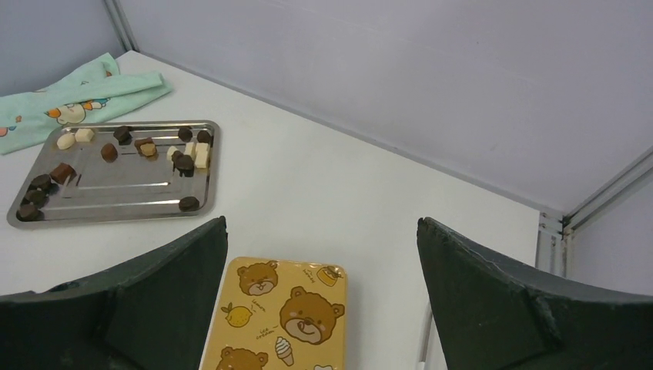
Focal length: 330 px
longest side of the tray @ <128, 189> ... 14.0in
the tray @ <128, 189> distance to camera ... 25.1in
